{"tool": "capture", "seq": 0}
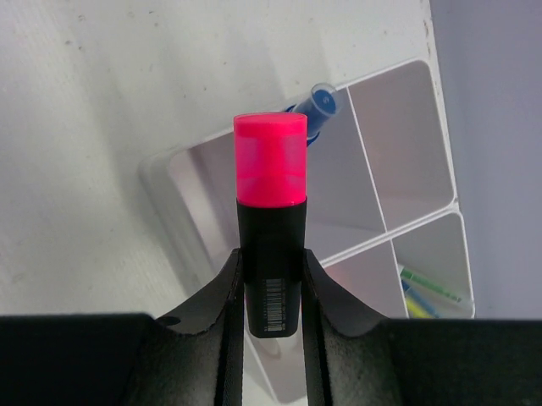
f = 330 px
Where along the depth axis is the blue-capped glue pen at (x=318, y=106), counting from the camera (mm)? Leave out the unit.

152

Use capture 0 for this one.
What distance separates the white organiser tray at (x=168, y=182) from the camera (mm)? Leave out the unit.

181

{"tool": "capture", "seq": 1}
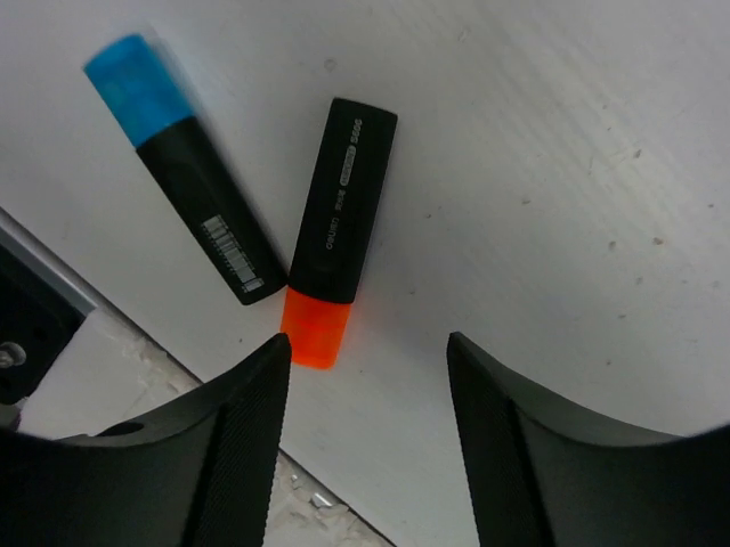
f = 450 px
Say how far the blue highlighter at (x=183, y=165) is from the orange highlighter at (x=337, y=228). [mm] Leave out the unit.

61

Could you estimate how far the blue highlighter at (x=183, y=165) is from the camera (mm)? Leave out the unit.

163

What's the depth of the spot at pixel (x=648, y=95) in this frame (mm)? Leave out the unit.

147

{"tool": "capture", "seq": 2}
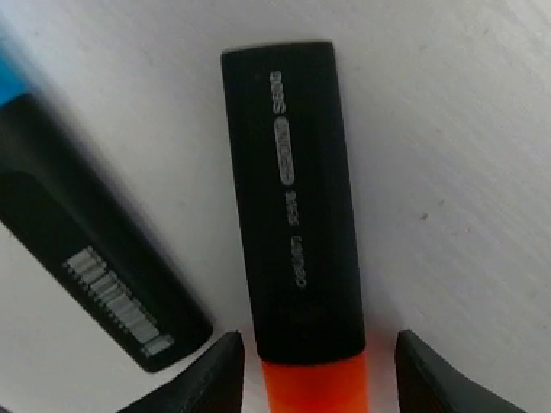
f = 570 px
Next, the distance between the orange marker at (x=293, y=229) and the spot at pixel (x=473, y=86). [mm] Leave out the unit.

50

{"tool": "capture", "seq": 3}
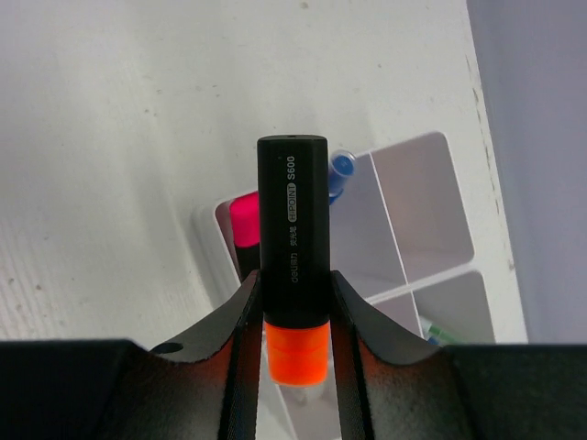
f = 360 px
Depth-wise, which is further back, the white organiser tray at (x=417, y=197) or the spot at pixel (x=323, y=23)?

spot at pixel (x=323, y=23)

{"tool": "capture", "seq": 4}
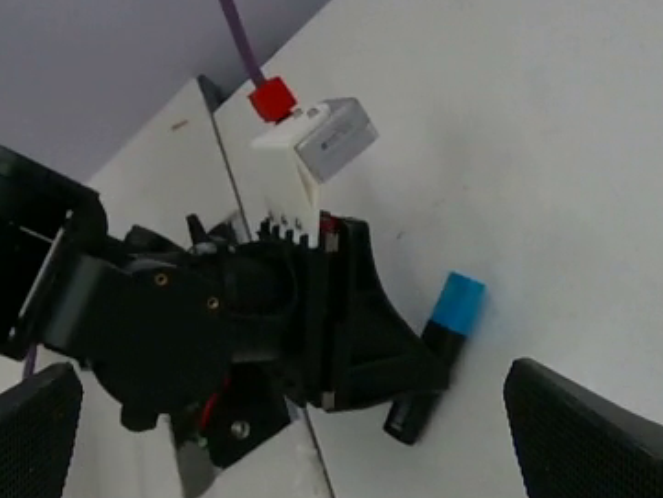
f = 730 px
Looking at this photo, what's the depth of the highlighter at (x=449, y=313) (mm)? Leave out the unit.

421

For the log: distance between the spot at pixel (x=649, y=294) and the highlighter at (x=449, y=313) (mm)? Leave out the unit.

106

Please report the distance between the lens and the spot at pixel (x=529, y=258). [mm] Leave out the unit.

435

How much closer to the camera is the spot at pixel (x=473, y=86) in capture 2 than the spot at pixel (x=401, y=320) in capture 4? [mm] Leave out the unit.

242

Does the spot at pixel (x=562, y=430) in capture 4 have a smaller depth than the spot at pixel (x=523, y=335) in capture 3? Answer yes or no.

Yes

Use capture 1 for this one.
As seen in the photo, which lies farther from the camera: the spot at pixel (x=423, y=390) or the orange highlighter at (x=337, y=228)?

spot at pixel (x=423, y=390)

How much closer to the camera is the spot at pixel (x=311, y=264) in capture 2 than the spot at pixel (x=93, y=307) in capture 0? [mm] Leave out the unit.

91

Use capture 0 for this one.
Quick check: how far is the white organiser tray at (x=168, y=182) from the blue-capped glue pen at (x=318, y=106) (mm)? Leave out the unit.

89

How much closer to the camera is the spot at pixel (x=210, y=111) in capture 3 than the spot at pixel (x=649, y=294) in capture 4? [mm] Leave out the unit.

90

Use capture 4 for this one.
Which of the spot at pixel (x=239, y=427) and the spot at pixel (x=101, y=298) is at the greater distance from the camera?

spot at pixel (x=239, y=427)

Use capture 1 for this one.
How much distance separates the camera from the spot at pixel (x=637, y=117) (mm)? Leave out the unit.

150

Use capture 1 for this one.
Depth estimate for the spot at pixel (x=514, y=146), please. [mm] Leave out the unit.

158

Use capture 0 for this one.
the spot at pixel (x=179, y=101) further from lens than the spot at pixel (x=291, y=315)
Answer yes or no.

Yes

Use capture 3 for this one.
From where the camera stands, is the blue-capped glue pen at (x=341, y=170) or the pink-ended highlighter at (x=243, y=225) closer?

blue-capped glue pen

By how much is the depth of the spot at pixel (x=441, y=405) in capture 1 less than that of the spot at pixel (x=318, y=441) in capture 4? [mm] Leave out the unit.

280

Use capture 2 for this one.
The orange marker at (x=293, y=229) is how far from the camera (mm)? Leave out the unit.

126

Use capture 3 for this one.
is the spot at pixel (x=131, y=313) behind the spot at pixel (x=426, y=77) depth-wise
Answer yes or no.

No

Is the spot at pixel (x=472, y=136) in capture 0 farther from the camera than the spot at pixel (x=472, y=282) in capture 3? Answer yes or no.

Yes

